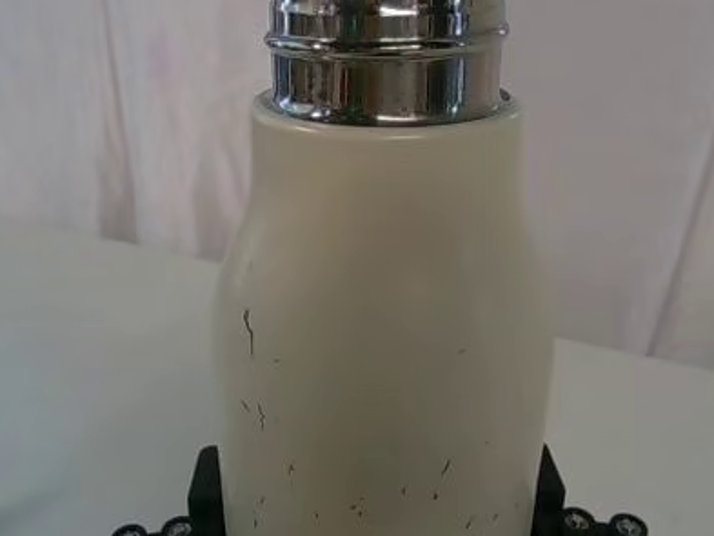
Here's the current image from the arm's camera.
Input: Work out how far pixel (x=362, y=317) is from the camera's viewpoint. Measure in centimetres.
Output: 11.6 cm from the camera.
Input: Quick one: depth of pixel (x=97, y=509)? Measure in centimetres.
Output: 36.4 cm, roughly.
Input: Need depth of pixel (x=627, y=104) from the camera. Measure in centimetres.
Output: I'd say 47.9 cm.
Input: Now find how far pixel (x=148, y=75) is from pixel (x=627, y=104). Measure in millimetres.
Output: Best guess: 439 mm.
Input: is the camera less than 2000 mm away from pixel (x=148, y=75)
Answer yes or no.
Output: Yes
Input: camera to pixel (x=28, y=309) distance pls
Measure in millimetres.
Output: Depth: 569 mm.
